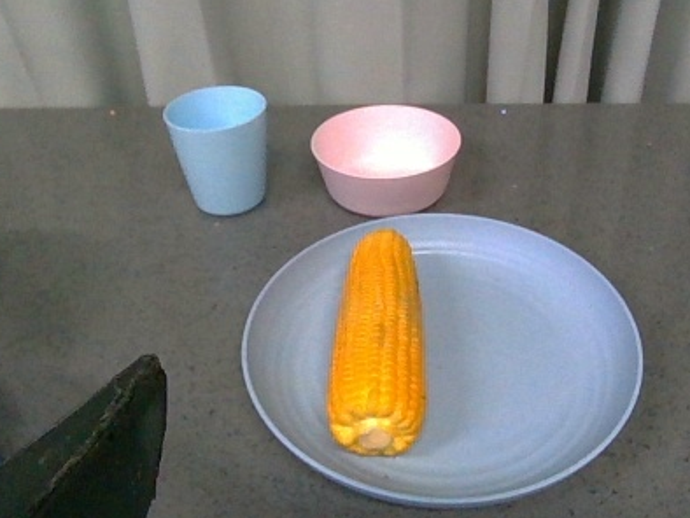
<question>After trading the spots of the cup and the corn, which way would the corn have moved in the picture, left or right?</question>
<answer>Left.</answer>
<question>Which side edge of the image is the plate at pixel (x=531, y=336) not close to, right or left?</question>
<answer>Left.</answer>
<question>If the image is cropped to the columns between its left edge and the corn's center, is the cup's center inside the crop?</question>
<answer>Yes.</answer>
